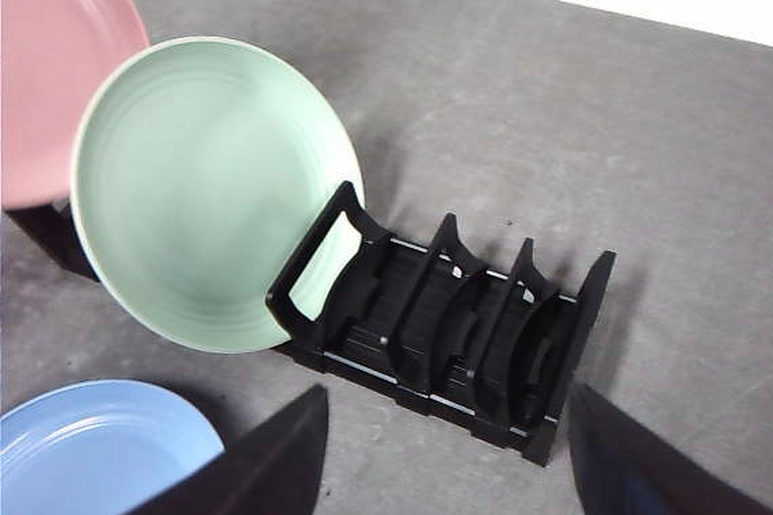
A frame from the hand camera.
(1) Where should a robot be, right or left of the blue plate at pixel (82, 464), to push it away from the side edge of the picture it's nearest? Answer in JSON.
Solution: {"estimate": "left"}
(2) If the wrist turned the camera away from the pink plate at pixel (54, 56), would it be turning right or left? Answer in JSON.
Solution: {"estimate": "right"}
